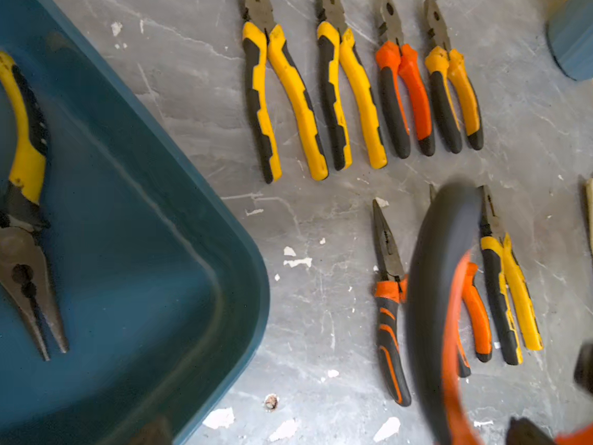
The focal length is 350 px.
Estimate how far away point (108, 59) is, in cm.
23.5
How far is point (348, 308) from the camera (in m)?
0.288
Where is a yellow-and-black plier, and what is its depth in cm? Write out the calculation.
Position in the image: (503, 273)
Opposite edges: (481, 186), (519, 340)
Size in pixels = √((519 − 481)² + (340 − 186)²) = 159 px
Actual size ≈ 16.2 cm
Depth = focal length × actual size / size in pixels = 350 × 16.2 / 159 = 35.7 cm
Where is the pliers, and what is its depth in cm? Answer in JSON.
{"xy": [6, 228], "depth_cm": 18.4}
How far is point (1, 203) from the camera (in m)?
0.191
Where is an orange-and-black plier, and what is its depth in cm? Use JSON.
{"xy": [395, 54], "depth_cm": 33.8}
